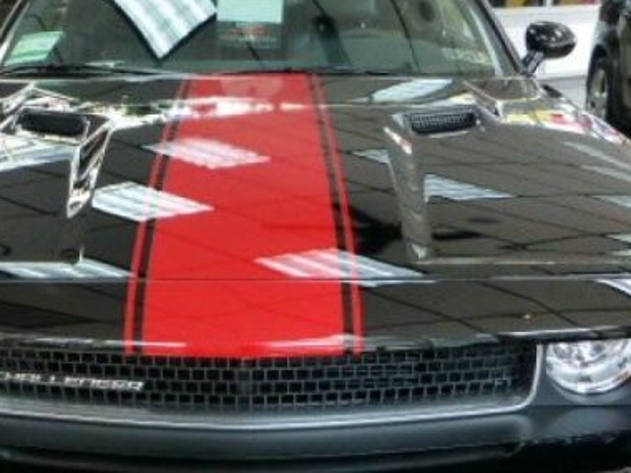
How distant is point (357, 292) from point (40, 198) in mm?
552

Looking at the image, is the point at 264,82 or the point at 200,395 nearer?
the point at 200,395

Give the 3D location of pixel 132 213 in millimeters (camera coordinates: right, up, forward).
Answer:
(-267, 34, 1377)

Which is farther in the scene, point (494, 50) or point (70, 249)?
point (494, 50)

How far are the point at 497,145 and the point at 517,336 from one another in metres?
0.61

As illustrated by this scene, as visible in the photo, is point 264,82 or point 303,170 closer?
point 303,170

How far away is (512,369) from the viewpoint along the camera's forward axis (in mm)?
1267

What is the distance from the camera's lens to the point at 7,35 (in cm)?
241

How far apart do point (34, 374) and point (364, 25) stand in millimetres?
1427

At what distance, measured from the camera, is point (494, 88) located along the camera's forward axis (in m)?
2.14

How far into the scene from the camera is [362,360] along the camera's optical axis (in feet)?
3.97

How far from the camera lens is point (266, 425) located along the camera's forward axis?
1178 millimetres

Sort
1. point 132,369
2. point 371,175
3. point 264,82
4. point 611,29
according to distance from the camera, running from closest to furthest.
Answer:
point 132,369, point 371,175, point 264,82, point 611,29

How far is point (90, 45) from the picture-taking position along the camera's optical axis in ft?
7.48

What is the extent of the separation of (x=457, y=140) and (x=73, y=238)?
29.8 inches

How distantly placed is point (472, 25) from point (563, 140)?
2.43ft

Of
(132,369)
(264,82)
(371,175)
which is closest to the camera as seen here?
(132,369)

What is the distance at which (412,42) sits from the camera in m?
2.35

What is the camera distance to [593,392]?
129cm

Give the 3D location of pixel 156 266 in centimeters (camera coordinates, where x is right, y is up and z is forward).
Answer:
(-21, -4, 123)

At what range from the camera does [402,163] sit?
1.60 meters

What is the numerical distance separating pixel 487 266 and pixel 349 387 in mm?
247

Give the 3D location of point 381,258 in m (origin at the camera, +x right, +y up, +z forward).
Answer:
(0.09, -0.03, 1.27)
